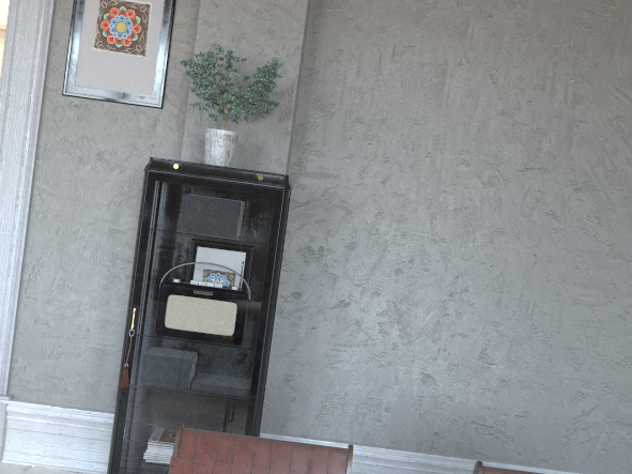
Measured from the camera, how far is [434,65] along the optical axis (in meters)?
4.31

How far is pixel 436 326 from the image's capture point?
172 inches

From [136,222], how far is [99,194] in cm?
21

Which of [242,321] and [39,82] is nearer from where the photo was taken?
[242,321]

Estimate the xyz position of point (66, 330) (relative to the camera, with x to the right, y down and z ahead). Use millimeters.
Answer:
(-1144, 427, 4372)

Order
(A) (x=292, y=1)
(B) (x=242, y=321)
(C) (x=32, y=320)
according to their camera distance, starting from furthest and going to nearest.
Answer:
1. (C) (x=32, y=320)
2. (A) (x=292, y=1)
3. (B) (x=242, y=321)

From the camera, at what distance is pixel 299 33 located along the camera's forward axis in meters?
4.10

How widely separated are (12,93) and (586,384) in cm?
295

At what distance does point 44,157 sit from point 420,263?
5.86 feet

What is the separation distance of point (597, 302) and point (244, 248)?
172 centimetres

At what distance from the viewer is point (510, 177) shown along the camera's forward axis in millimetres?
4334

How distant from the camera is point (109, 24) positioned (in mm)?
4298

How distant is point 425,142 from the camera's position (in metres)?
4.32

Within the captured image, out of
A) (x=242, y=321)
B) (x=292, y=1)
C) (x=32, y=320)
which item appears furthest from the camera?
(x=32, y=320)

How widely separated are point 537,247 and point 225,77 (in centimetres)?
162

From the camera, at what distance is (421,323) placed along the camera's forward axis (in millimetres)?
4365

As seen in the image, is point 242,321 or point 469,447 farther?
point 469,447

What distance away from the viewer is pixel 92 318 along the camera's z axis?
437 cm

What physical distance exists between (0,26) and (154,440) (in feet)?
11.4

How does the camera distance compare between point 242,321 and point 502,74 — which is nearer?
point 242,321

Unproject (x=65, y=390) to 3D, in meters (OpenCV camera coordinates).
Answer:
(-1.15, 0.70, 4.38)

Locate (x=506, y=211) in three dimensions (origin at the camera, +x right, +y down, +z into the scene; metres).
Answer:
(0.88, -0.12, 4.34)

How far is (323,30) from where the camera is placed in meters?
4.30
